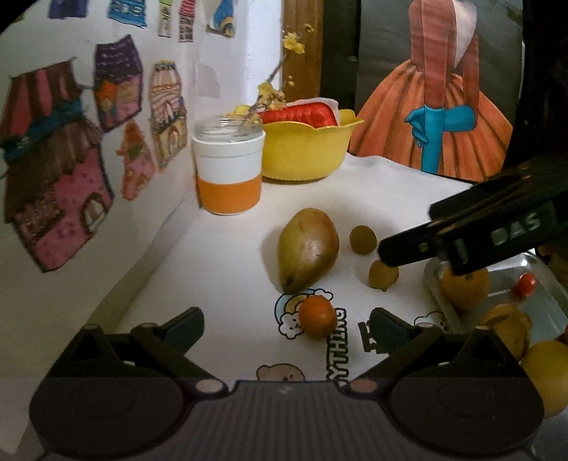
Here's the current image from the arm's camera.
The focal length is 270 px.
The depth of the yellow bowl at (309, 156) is 341 mm.
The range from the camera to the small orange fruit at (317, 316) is 169 mm.
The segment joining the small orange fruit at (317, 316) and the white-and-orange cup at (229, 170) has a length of 185 mm.
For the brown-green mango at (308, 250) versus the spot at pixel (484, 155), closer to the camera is the brown-green mango at (308, 250).
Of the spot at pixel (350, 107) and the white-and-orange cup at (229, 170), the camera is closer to the white-and-orange cup at (229, 170).
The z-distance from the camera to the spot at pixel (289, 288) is 206 mm.
